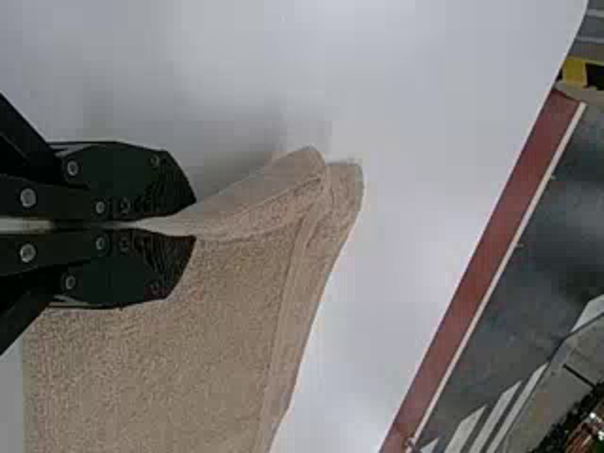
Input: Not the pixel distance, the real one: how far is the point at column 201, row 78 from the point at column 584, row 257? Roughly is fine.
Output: 503 cm.
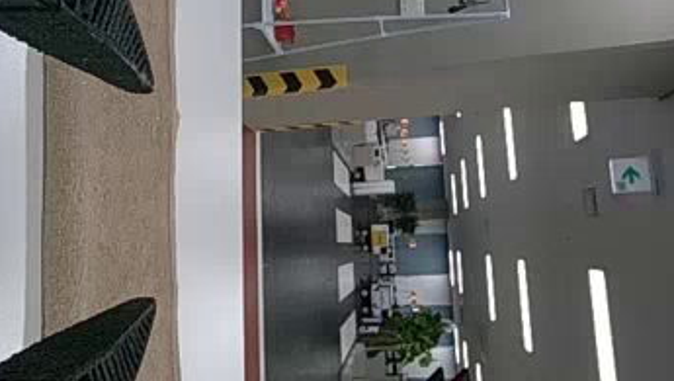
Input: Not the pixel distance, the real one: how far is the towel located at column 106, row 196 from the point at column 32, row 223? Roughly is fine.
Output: 7 cm.
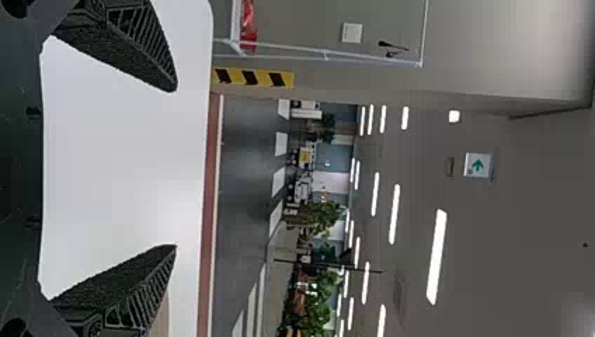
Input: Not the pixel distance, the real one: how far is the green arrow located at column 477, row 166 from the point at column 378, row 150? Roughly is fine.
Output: 616 cm.
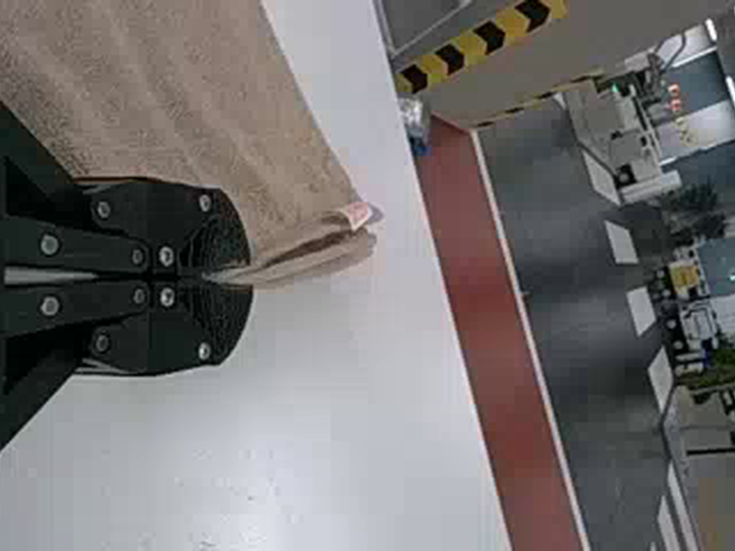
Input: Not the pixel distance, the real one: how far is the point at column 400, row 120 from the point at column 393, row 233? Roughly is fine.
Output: 12 cm.
